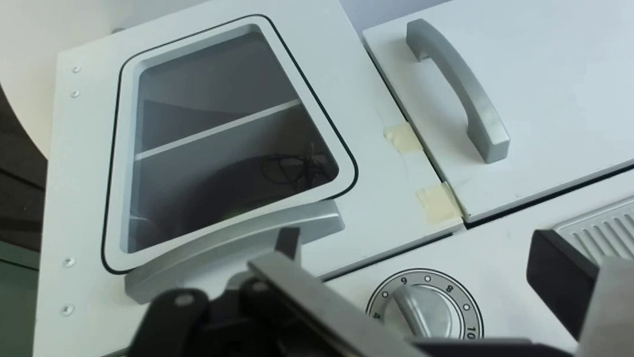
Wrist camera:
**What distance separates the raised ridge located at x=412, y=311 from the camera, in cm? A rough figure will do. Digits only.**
20

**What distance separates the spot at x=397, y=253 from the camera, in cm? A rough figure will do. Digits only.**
24

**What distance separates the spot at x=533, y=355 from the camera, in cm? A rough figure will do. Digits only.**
9

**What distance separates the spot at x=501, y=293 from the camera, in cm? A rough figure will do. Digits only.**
21

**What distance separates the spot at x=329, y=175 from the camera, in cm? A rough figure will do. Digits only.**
28

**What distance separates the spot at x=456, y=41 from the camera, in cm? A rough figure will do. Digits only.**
30

